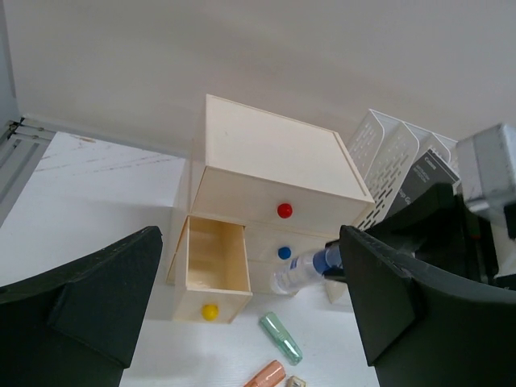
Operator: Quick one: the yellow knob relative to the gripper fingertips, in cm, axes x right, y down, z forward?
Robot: (-4.9, 10.9, 19.9)
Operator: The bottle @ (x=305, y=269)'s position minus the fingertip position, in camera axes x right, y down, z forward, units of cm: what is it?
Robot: (4.8, 5.2, 14.9)
